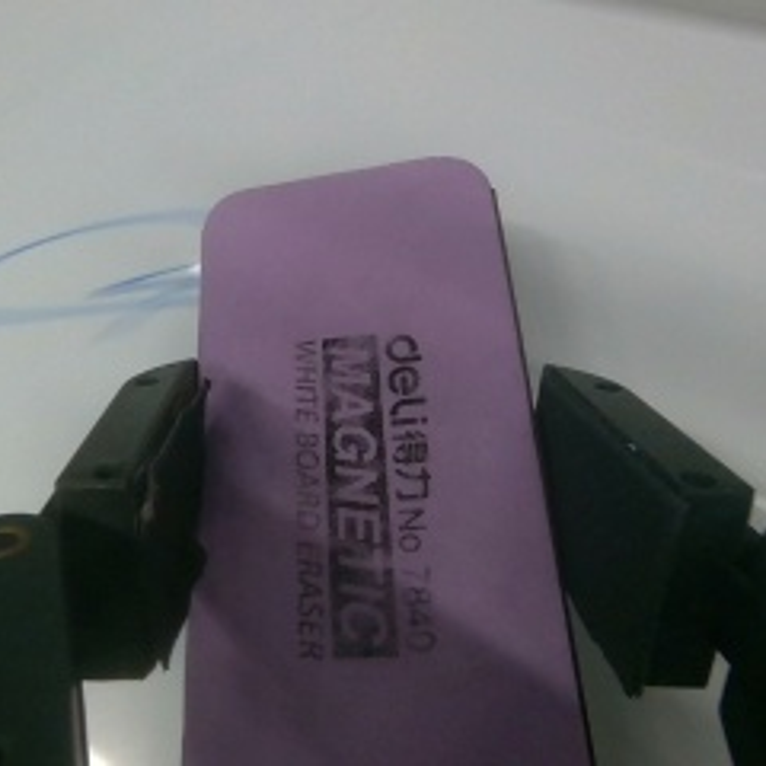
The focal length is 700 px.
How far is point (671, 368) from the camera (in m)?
0.124
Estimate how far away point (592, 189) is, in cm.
14.1
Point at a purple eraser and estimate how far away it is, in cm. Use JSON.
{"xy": [381, 649], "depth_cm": 7.9}
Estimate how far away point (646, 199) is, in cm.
13.8
